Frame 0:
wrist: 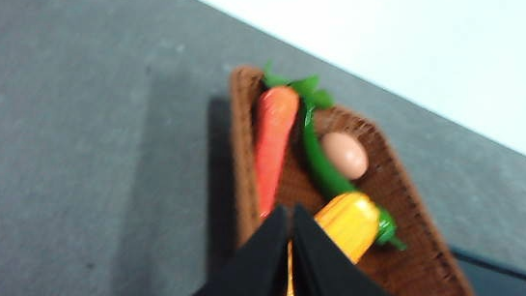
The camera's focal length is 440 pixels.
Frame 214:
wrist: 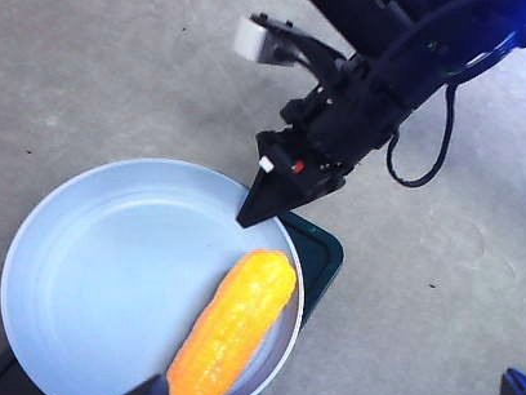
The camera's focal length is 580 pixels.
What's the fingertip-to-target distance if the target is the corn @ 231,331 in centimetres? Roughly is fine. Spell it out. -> thirty centimetres
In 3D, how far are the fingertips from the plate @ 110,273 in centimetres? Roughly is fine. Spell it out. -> thirty-nine centimetres
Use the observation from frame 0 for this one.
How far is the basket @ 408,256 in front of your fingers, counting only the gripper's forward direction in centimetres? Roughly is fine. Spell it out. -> twenty-one centimetres
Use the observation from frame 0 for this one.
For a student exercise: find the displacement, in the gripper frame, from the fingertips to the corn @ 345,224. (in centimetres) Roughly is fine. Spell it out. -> right by four centimetres; down by thirteen centimetres; forward by eighteen centimetres
